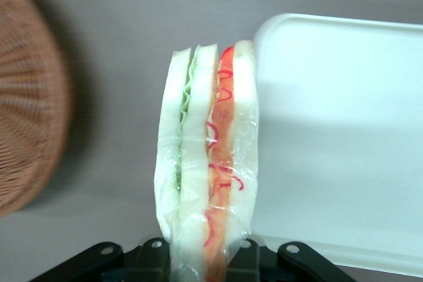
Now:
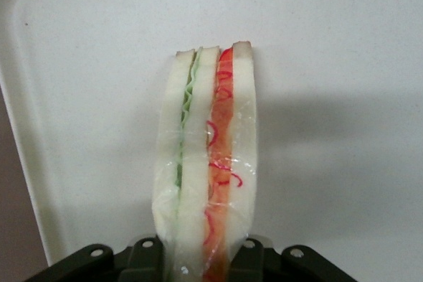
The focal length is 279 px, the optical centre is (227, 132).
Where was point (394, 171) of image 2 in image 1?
out of view
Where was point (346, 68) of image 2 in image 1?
out of view
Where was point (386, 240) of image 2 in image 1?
out of view
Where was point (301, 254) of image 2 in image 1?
on the gripper
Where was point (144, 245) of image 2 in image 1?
on the gripper
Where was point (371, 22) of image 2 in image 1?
out of view
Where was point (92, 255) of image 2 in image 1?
on the gripper
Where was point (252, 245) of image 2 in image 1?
on the gripper
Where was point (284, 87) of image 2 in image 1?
out of view
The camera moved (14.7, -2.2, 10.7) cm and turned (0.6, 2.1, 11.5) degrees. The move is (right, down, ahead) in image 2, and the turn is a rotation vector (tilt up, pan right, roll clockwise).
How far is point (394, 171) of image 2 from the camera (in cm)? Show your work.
In image 1: out of view, so can't triangulate
Estimated depth ≈ 19.5 cm
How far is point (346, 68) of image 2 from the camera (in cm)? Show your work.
In image 1: out of view, so can't triangulate
Estimated depth ≈ 18.0 cm
